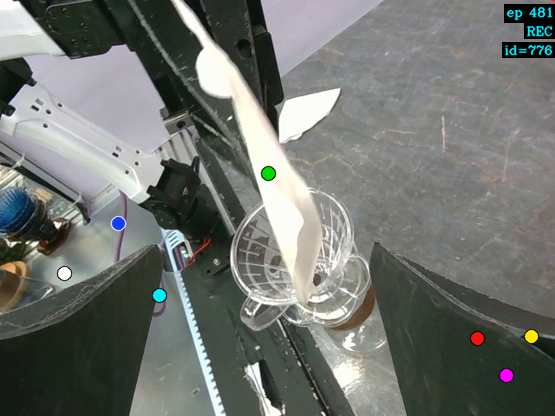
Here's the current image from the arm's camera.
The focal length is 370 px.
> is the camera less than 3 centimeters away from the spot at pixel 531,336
no
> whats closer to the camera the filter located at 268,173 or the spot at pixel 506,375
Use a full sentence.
Between the filter located at 268,173 and the spot at pixel 506,375, the one closer to the camera is the spot at pixel 506,375.
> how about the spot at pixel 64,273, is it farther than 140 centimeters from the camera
no
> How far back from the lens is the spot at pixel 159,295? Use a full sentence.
The z-distance from the camera to the spot at pixel 159,295 is 61.8 centimeters.
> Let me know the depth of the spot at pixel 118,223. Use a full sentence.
The camera is separated from the spot at pixel 118,223 by 77.9 centimeters.
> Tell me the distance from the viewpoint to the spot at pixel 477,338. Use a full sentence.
The camera is separated from the spot at pixel 477,338 by 7.5 centimeters.
